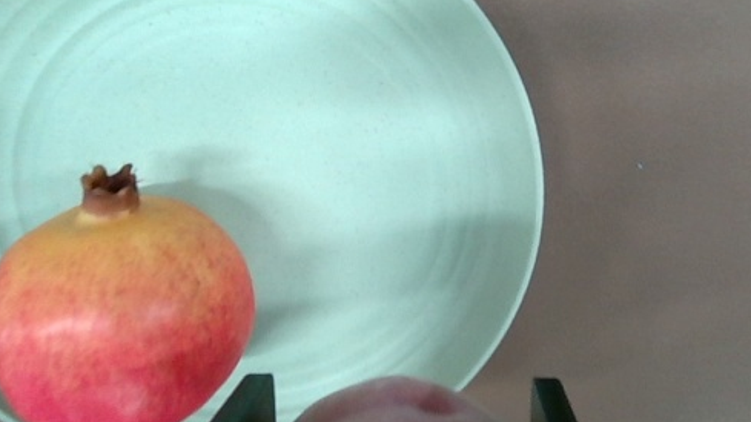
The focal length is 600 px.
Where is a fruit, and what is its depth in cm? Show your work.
Pixel: (120, 316)
Edge pixels: (30, 231), (201, 403)
Size in pixels = √((201 − 30)² + (403 − 231)²) = 243 px
Real size ≈ 7.5 cm
Distance = focal length × real size ÷ size in pixels = 600 × 7.5 ÷ 243 = 18.5 cm
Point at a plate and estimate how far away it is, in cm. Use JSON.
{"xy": [224, 29], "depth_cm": 21.3}
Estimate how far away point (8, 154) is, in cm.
21.0
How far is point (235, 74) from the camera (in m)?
0.218
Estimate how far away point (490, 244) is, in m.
0.239
